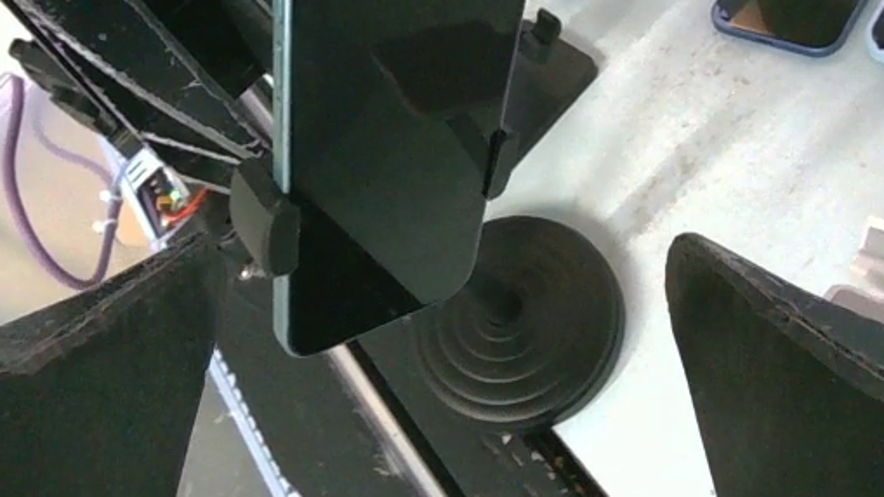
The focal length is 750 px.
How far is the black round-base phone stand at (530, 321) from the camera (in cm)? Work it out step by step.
Real span ≈ 10.9 cm
Edges: (460, 412), (591, 244)
Span in the image = √((591 - 460)² + (412 - 244)²) = 213 px
Depth = focal length × real span / span in the image = 750 × 10.9 / 213 = 38.4 cm
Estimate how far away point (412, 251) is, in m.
0.223
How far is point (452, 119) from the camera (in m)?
0.202
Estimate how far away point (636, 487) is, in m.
0.334
